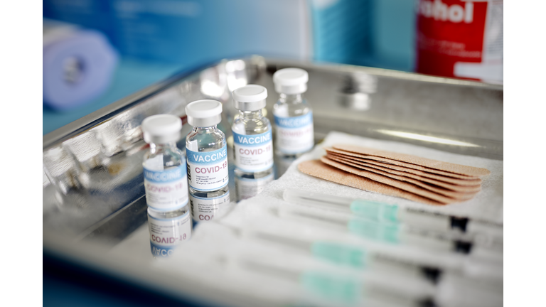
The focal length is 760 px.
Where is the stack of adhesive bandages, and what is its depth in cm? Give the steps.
Position in the image: (397, 174)
Edge pixels: (299, 164), (480, 187)
Size in pixels = √((480 − 299)² + (187 − 164)²) = 182 px
True size ≈ 7.4 cm
Distance from the camera = focal length × true size / size in pixels = 760 × 7.4 / 182 = 30.9 cm
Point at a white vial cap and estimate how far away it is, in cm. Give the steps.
Position in the image: (161, 128)
Edge pixels: (142, 130), (181, 126)
Size in pixels = √((181 − 142)² + (130 − 126)²) = 39 px
True size ≈ 1.5 cm
Distance from the camera = focal length × true size / size in pixels = 760 × 1.5 / 39 = 29.2 cm
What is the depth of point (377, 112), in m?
0.368
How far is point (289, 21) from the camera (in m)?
0.425
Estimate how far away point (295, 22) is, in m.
0.423
